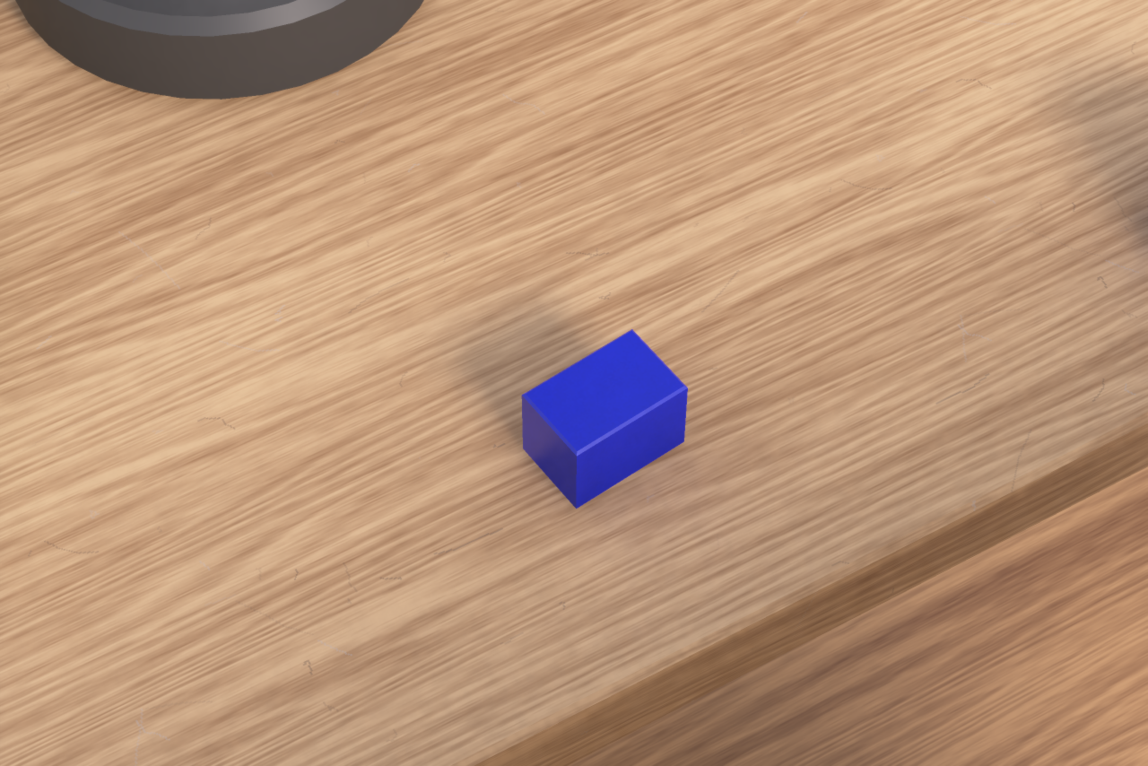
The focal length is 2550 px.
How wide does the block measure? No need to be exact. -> 2in, roughly.
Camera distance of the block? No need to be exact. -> The depth is 26in.
